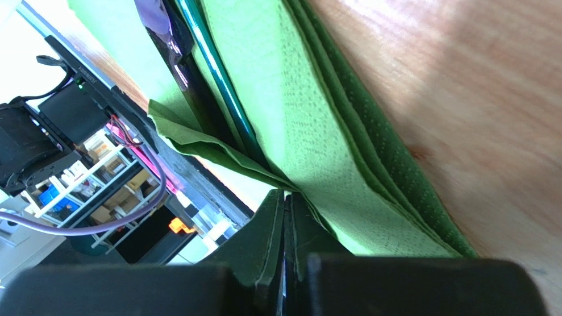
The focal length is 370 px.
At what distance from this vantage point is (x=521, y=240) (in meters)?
0.064

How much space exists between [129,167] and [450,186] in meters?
4.681

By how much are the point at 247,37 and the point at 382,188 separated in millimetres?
42

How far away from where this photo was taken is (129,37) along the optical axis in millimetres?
137

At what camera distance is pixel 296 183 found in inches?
4.73

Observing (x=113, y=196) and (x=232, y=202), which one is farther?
(x=113, y=196)

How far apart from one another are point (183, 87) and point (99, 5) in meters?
0.046

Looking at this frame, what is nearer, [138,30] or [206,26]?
[206,26]

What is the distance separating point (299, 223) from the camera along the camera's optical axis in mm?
105

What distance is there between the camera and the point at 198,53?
4.39 inches

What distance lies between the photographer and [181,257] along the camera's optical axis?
423.6 cm

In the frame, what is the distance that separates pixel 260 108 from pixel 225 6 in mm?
31

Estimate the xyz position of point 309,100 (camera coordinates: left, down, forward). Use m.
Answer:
(-0.006, -0.012, 0.073)

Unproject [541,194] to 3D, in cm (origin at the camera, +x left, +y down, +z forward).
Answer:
(-3.8, 0.5, 5.3)

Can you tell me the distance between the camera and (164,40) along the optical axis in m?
0.112

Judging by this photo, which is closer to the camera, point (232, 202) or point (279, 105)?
point (279, 105)

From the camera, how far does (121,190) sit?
191.95 inches

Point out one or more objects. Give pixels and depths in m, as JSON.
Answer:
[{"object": "dark utensils", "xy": [182, 44], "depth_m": 0.108}]
